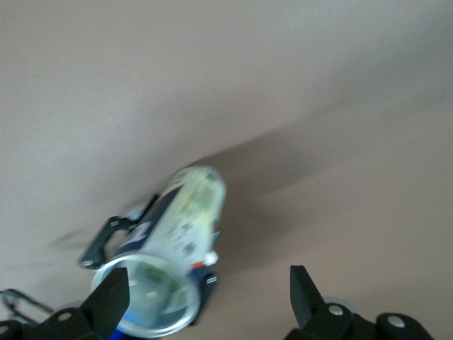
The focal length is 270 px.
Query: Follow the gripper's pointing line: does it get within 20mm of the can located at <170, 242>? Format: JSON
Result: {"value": false}
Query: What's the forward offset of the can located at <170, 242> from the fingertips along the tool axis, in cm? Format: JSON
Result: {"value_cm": 4.5}
